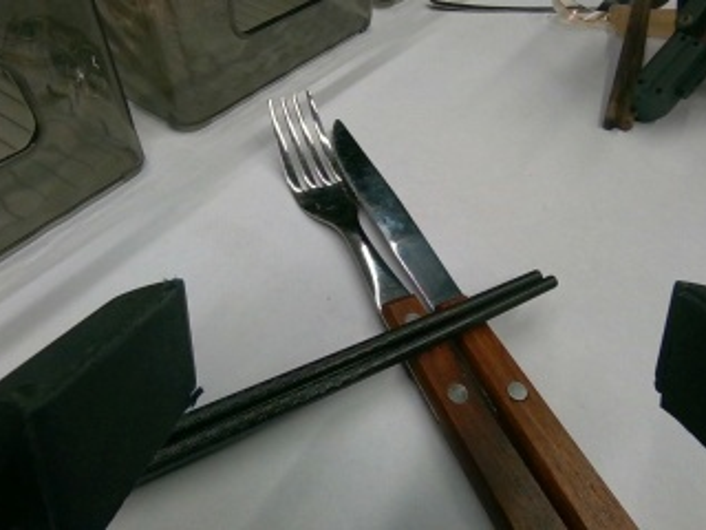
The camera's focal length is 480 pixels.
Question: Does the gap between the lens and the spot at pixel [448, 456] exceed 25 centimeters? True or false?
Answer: False.

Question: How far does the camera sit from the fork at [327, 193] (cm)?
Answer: 19.4 centimeters.

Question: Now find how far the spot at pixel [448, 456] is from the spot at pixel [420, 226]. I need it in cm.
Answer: About 9.0 centimeters.

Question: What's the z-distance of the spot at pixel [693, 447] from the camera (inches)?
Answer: Its depth is about 5.6 inches.

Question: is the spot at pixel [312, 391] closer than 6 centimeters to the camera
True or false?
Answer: False.

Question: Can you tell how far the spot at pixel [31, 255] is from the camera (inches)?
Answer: Somewhere near 6.7 inches.

